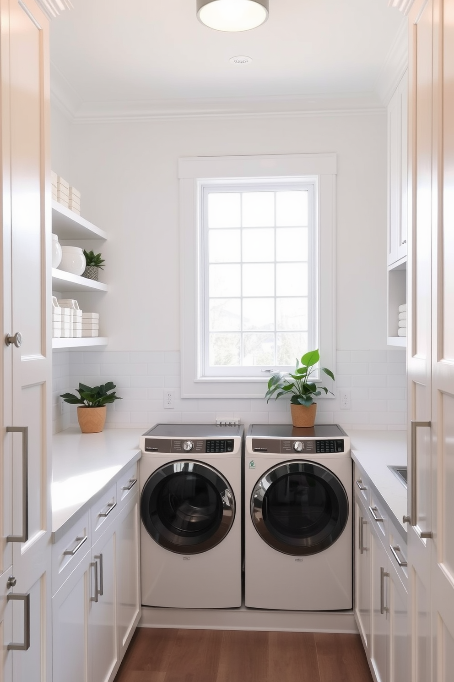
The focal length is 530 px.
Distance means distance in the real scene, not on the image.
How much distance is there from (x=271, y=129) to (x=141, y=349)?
1.58 m

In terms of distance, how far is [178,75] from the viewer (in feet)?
9.57

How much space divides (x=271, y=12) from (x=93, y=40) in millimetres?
866

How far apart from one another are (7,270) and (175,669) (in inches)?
83.4

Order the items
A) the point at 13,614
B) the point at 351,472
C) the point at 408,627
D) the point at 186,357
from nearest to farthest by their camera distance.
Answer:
1. the point at 13,614
2. the point at 408,627
3. the point at 351,472
4. the point at 186,357

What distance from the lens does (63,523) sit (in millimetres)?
1664

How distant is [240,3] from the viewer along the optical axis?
216 centimetres

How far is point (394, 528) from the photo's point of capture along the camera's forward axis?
184cm

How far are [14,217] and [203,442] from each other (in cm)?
177

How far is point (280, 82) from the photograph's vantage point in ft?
9.87

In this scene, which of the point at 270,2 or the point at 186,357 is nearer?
the point at 270,2

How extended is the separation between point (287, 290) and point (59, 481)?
1879 millimetres

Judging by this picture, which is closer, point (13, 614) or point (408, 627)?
point (13, 614)

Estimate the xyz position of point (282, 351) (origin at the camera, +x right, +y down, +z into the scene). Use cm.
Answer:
(35, 7, 341)

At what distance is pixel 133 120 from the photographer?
10.9 ft

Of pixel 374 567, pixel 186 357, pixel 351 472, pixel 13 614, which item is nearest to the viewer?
pixel 13 614

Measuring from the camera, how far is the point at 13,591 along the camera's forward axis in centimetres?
128

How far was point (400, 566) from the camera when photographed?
1.75m

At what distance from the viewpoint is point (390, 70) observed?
282 cm

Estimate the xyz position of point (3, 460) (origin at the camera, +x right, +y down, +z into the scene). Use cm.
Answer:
(-51, 28, 123)

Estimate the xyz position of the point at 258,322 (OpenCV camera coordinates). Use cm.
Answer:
(20, -12, 343)

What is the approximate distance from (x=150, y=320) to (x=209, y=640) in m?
1.81
